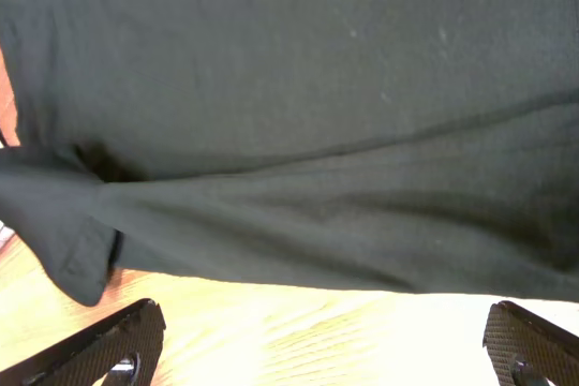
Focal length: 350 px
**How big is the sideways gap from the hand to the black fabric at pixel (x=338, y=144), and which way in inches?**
Right 0.4 inches.

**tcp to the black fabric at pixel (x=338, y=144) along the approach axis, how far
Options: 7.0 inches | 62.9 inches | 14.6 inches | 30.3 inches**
7.0 inches

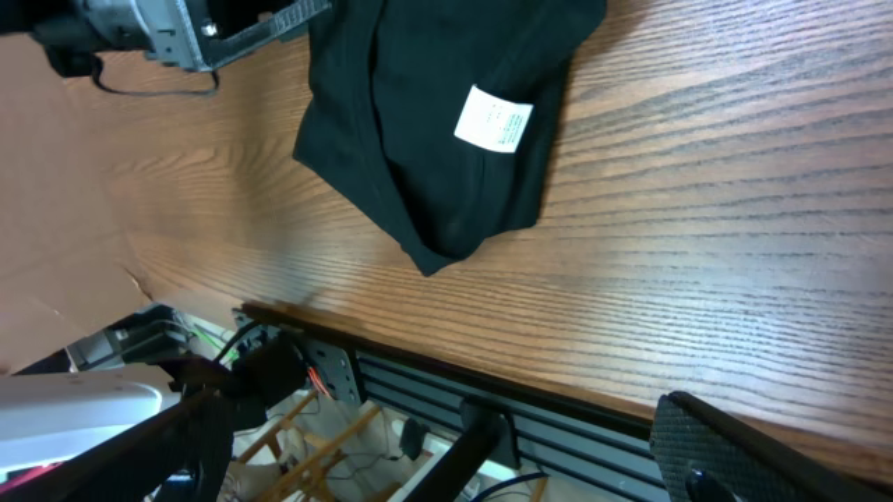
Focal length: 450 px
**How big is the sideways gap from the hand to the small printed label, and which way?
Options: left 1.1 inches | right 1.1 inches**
right 1.1 inches

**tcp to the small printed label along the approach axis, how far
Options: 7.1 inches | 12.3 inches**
7.1 inches

